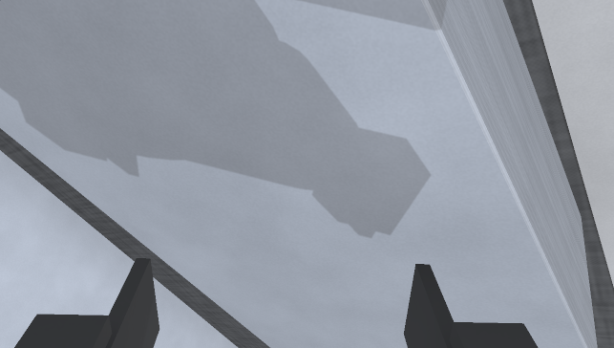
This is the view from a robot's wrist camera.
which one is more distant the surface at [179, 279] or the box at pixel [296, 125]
The surface at [179, 279].
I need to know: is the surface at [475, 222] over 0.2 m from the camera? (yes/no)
No.
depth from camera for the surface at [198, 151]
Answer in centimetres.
13.2 cm.
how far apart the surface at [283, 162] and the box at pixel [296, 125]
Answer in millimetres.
15 mm.
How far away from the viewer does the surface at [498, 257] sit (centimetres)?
13.0 cm.
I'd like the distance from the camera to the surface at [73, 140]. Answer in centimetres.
14.6 cm.
